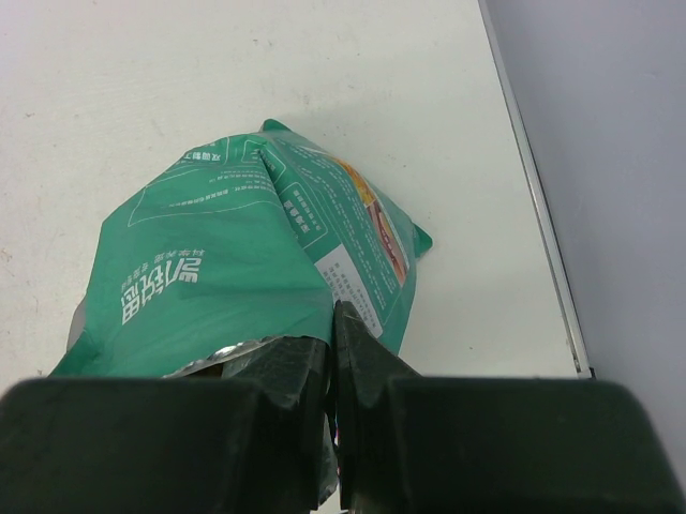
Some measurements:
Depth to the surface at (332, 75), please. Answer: approximately 0.485 meters
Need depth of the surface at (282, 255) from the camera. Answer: approximately 0.147 meters
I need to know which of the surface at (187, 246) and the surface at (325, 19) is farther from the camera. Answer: the surface at (325, 19)
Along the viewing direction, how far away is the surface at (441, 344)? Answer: approximately 0.473 meters
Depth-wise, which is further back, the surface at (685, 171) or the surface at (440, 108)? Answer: the surface at (440, 108)
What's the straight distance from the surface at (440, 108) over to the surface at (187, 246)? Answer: approximately 0.421 meters
